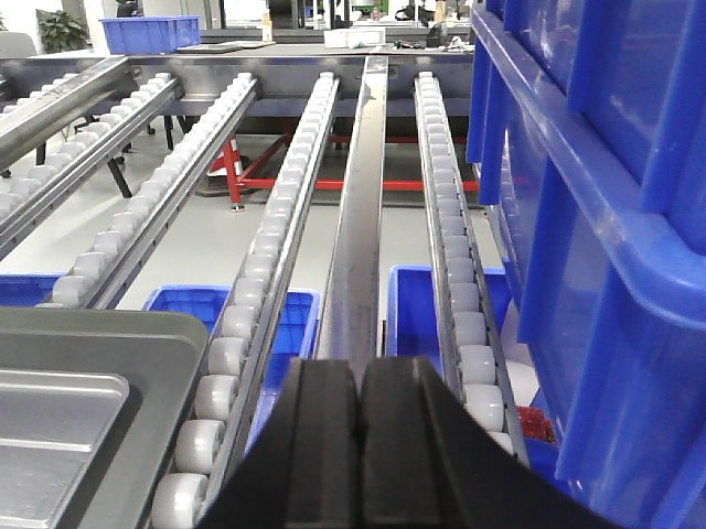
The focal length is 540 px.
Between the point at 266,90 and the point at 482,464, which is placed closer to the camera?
the point at 482,464

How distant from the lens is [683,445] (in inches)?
8.28

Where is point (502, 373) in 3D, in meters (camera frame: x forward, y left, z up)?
(0.374, -0.103, -0.087)

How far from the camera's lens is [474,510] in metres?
0.065

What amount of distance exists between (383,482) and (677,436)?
18.5cm

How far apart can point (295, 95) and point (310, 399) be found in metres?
0.973

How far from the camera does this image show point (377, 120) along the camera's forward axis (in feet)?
2.330

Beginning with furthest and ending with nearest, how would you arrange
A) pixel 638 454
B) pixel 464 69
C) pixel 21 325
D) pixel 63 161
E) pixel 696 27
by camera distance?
pixel 464 69, pixel 63 161, pixel 21 325, pixel 638 454, pixel 696 27

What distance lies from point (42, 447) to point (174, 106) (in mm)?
828

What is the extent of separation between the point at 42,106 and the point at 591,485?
836mm

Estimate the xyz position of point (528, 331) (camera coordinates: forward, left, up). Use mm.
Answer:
(370, -119, -57)

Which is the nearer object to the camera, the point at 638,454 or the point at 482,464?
the point at 482,464

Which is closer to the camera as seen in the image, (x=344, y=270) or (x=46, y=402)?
(x=46, y=402)

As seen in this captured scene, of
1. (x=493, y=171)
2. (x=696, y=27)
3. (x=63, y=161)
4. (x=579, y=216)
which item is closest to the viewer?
(x=696, y=27)

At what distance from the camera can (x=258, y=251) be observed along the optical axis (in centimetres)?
51.8

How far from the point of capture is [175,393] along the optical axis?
0.335m

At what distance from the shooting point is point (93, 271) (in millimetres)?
479

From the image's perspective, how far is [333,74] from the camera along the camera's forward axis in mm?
991

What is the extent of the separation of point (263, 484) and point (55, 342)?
34.5 cm

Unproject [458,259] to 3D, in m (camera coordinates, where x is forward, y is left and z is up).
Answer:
(0.484, -0.094, -0.012)

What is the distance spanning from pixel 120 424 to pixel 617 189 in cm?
28.6

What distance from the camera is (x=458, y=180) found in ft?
2.060

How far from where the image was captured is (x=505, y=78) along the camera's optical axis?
0.372 m
